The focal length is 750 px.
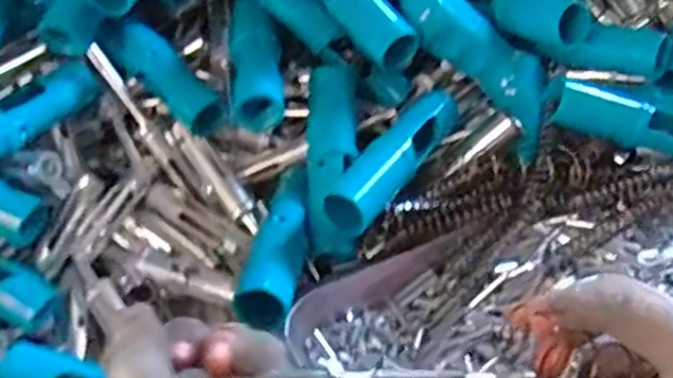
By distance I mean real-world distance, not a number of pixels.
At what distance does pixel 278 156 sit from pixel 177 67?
84 millimetres

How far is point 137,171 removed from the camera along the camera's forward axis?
0.486 m

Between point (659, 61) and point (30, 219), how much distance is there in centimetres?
39.7

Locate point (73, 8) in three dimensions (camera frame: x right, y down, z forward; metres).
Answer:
(-0.154, -0.106, 0.455)

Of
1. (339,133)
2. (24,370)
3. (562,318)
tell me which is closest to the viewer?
(562,318)

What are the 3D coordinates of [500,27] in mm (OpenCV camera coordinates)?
(108, -107, 490)

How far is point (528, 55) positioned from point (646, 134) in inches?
3.69

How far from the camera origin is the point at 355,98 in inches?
19.69

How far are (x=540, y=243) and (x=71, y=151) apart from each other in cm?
30.6

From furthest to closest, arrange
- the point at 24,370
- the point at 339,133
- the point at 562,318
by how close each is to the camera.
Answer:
the point at 339,133, the point at 24,370, the point at 562,318

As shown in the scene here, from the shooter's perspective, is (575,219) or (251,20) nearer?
(575,219)

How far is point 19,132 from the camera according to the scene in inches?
17.71

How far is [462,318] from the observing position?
0.414 metres

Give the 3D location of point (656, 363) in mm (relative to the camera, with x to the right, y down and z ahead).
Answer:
(113, 62, 259)

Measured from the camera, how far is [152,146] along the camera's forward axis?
0.487m

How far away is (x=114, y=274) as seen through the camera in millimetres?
478

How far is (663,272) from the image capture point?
1.334 ft

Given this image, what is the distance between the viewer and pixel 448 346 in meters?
0.405

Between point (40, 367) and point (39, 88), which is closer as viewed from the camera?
point (40, 367)

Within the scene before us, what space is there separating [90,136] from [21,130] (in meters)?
0.062

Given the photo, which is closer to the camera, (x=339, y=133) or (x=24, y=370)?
(x=24, y=370)

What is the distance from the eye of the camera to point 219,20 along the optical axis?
520 mm

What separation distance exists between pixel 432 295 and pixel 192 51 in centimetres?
23.0
